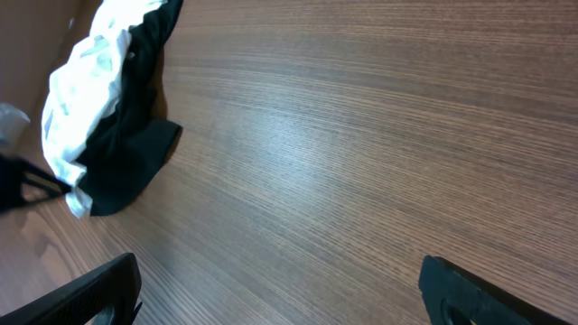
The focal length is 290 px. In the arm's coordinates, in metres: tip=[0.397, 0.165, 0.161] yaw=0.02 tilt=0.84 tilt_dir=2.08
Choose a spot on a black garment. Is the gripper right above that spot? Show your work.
Black garment: at (131, 139)
Where the gripper would land: (383, 256)
Error right in the image ≈ -0.323 m
Error up in the image ≈ 0.150 m
Image right, in the arm's axes = (cos(yaw), sin(yaw)) = (cos(0.02), sin(0.02)) = (1.000, 0.020)
Image up, in the arm's axes = (-sin(yaw), cos(yaw)) = (-0.020, 1.000)
Move = error right * image right + error up * image up = -0.323 * (1.000, 0.020) + 0.150 * (-0.020, 1.000) = (-0.326, 0.144) m
Target = tip + move = (0.397, 0.165) + (-0.326, 0.144) = (0.071, 0.309) m
Distance to move = sqrt((-0.326)^2 + 0.144^2) = 0.356 m
Lined up (within 0.02 m)? 0.356 >= 0.02, so no
